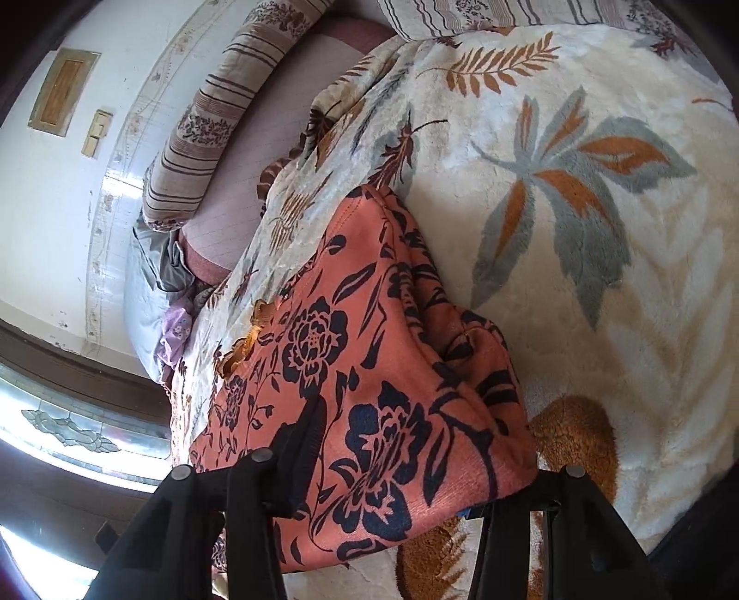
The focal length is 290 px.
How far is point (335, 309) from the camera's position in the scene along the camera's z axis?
0.622 ft

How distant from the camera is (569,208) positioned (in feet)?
0.347

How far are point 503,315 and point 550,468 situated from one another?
0.241 feet

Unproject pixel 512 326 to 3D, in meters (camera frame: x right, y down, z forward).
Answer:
(0.064, 0.001, 0.121)

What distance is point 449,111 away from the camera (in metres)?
0.201

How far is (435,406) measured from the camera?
8.7 cm

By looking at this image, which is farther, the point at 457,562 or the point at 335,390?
the point at 335,390

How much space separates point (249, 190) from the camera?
54.5 cm

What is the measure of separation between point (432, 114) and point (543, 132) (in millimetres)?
134

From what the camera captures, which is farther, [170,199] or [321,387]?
[170,199]

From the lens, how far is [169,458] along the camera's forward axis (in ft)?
3.102

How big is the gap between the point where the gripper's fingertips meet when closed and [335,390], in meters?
0.038

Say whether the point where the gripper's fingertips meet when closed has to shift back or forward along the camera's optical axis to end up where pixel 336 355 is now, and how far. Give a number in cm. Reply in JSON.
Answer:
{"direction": "forward", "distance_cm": 4.4}

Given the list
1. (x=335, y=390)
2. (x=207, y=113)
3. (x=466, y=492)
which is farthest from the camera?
(x=207, y=113)

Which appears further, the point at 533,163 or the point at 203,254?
the point at 203,254

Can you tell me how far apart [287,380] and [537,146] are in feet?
0.793

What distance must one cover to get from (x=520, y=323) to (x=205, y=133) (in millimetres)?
617

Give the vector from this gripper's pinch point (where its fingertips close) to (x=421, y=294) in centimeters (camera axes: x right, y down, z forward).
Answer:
(2.3, -5.2, 1.6)

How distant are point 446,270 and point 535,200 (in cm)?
6.7

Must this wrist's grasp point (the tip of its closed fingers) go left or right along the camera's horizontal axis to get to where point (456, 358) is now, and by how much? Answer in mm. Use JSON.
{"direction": "right", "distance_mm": 31}

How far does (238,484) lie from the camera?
0.063 meters

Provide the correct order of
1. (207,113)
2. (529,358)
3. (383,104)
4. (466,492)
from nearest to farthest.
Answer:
(466,492) < (529,358) < (383,104) < (207,113)

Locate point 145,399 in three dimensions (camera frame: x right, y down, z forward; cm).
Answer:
(-112.1, 36.4, 101.7)

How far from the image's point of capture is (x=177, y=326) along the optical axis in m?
0.653

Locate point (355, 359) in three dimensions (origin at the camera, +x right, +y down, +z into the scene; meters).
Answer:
(-0.010, 0.019, 0.151)

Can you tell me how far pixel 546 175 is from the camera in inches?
4.68

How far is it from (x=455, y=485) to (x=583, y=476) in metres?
0.044
